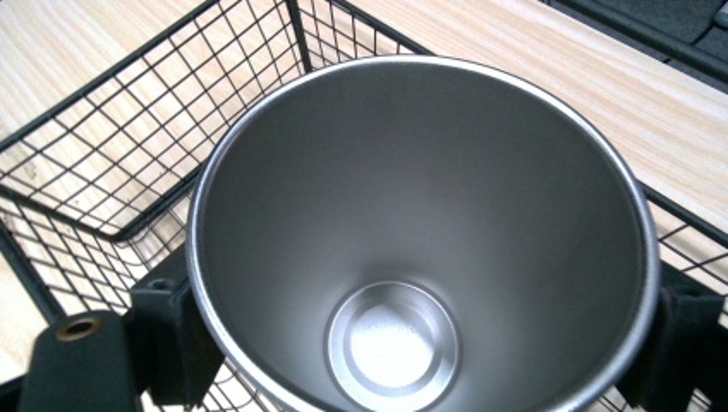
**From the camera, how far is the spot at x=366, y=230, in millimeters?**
115 millimeters

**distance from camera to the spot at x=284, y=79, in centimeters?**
23.9 centimeters

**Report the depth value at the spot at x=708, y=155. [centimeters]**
20.2 centimeters

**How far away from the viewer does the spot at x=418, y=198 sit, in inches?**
4.2 inches

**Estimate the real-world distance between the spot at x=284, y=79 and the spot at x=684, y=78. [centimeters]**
24.5 centimeters

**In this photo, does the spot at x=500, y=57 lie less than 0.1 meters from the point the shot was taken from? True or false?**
false

